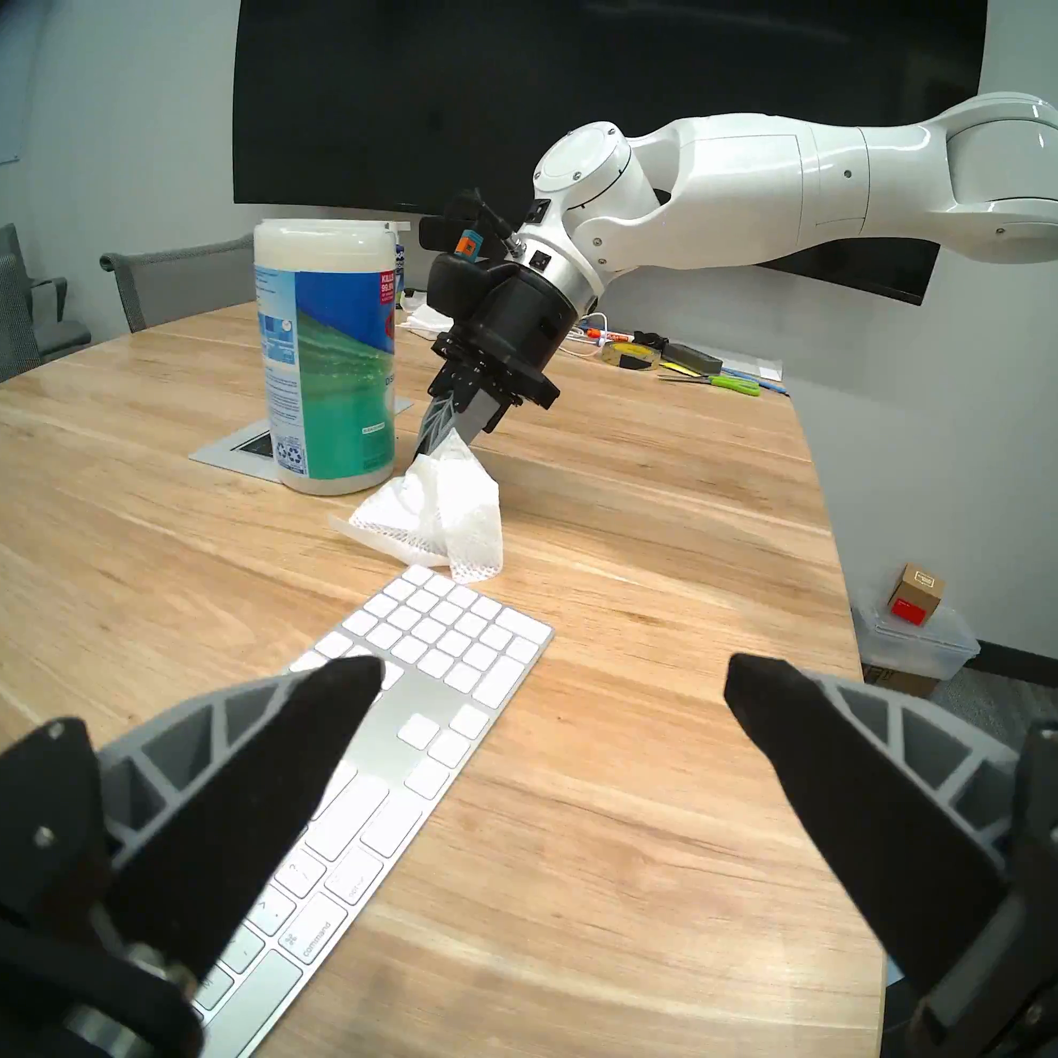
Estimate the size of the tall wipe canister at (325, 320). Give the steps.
Real span ≈ 21.3 cm
Edges: (324, 219), (329, 494)
Span in the image = √((329 − 324)² + (494 − 219)²) = 275 px
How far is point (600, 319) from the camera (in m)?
1.26
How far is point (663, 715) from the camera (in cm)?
29.5
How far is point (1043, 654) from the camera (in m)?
1.40
